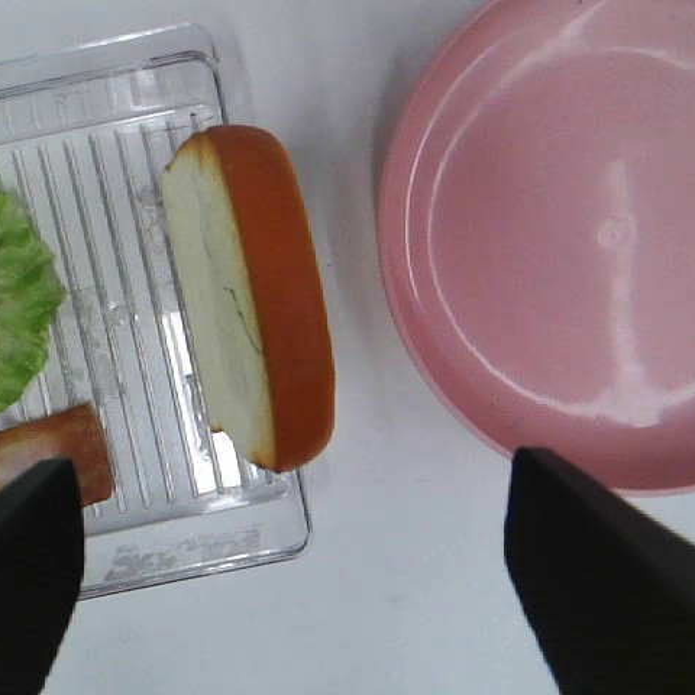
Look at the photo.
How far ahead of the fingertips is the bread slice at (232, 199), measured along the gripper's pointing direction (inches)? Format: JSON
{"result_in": 2.8}
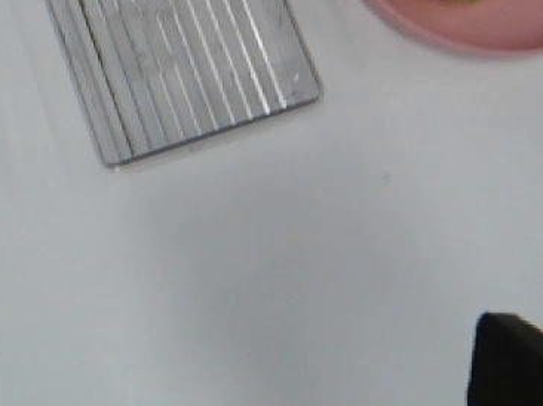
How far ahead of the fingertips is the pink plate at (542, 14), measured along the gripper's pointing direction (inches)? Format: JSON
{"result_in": 14.4}
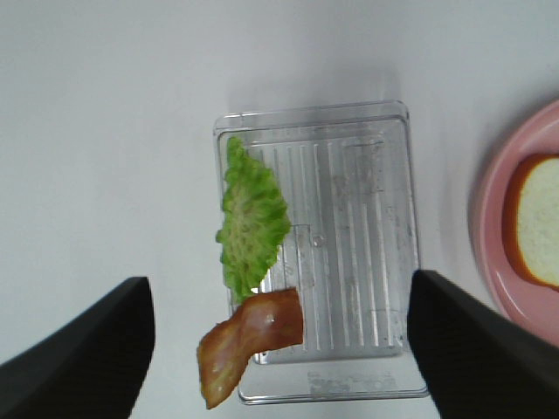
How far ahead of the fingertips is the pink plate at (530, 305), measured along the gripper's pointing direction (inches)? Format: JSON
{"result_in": 6.8}
